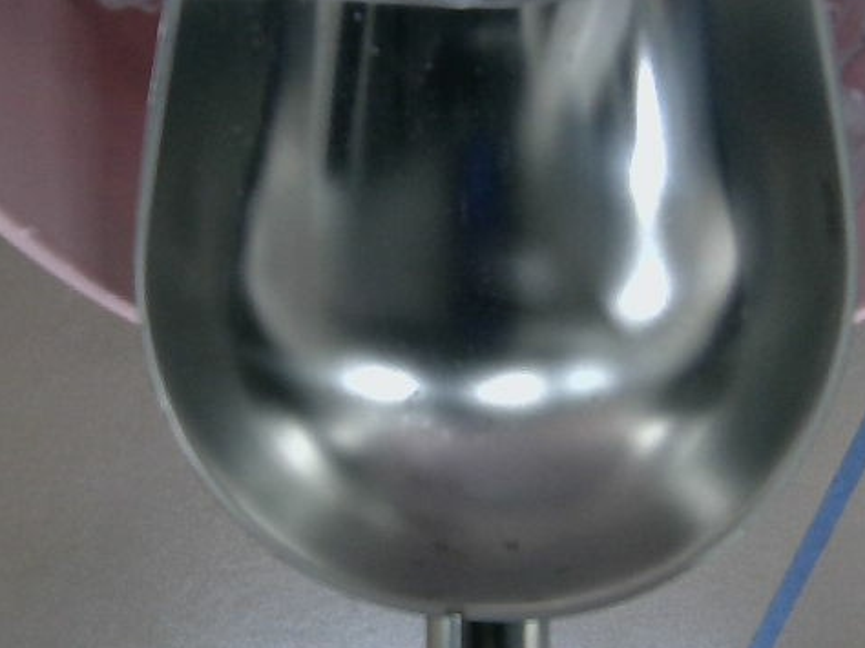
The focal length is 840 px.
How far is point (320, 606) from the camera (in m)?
0.292
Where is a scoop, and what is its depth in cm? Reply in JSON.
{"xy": [460, 440], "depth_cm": 12.7}
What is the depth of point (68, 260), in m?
0.126
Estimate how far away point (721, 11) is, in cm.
12.9
